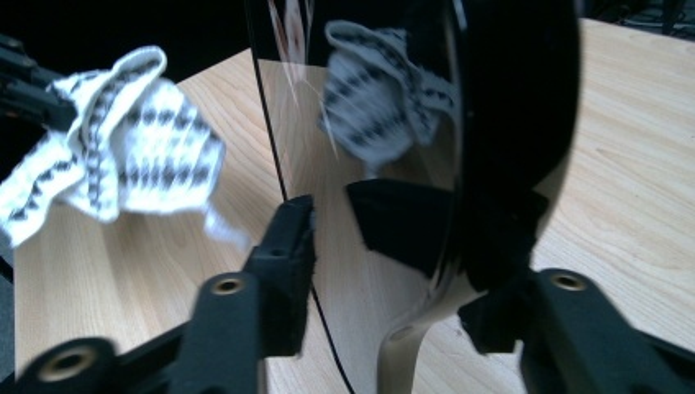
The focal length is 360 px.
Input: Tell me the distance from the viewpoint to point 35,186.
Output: 22.2 cm
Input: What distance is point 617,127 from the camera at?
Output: 28.1 cm
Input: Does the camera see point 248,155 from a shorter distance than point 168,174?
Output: No
